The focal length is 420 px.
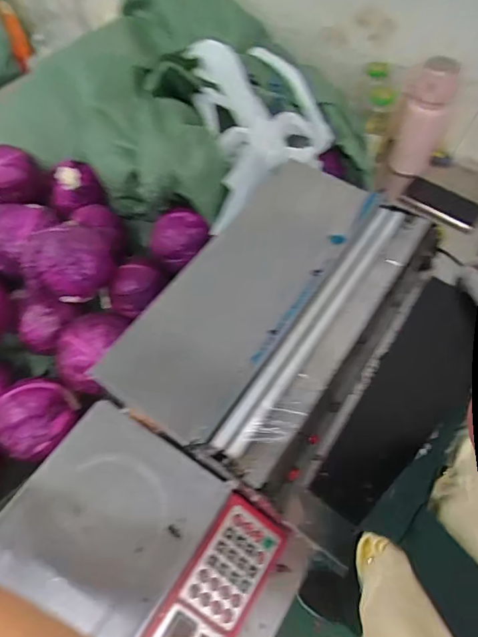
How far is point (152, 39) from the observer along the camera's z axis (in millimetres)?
788

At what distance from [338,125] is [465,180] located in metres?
0.368

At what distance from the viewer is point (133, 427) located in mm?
552

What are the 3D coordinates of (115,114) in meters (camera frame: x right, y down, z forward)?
(-0.212, -0.349, 0.726)

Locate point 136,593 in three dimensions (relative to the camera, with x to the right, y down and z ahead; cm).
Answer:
(-11.1, 29.7, 45.9)

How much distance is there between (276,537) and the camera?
533 mm

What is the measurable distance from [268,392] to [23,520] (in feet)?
1.057

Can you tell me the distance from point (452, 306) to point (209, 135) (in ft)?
1.479

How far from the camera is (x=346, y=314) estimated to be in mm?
565

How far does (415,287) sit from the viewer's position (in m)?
0.654

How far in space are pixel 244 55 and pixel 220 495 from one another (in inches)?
28.23

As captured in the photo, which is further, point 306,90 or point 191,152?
point 306,90

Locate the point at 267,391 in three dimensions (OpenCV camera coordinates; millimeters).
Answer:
(34, 89, 515)

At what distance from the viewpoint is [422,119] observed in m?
0.786

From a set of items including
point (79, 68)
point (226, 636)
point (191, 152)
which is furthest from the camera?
point (79, 68)

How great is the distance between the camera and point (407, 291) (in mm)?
651

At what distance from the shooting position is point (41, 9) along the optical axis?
1.090 metres

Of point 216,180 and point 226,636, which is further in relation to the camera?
point 216,180

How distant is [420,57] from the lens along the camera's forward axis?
2.758 ft

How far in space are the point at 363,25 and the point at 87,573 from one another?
0.929m

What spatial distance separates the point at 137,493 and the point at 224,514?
0.354ft

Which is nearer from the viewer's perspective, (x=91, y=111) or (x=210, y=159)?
(x=210, y=159)

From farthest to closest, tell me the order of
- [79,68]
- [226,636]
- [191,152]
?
1. [79,68]
2. [191,152]
3. [226,636]
